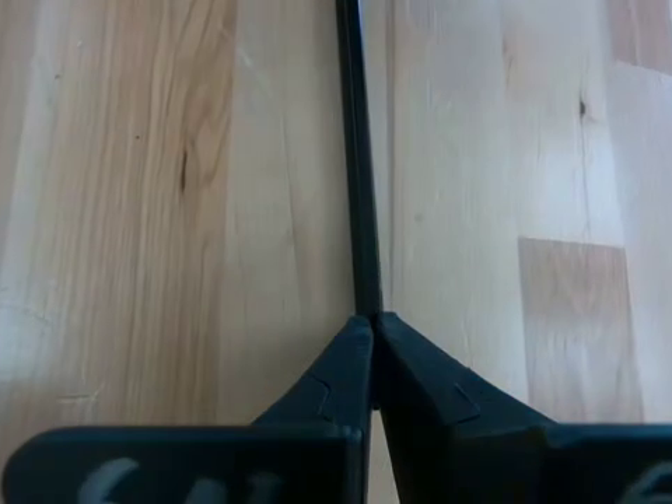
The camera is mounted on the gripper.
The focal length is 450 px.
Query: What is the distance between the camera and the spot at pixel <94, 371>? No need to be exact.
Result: about 80 mm
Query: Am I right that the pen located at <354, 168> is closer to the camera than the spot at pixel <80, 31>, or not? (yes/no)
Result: no
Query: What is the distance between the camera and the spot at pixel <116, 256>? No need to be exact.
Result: about 82 mm
